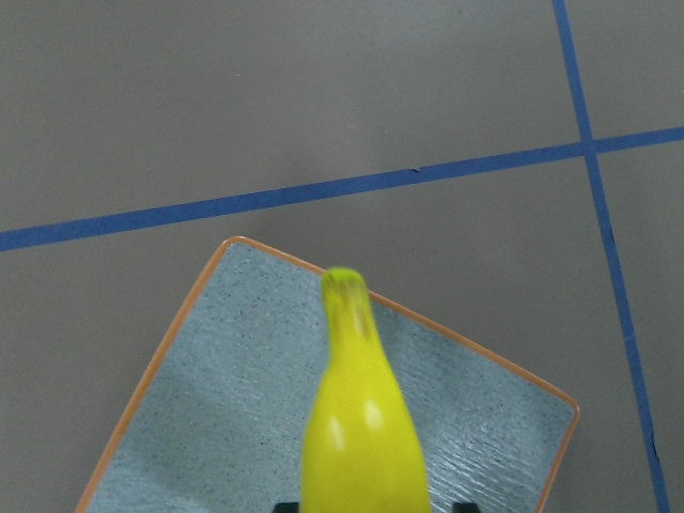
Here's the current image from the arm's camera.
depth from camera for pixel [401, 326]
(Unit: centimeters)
Around 25.2 centimeters.

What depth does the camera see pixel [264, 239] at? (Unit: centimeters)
29.7 centimeters, roughly.

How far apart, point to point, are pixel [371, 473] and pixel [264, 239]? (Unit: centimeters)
approx 17.2 centimeters

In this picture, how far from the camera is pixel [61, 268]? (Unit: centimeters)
27.0 centimeters from the camera.

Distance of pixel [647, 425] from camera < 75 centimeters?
Yes

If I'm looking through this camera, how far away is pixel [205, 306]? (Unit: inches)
Somewhere near 8.9 inches.

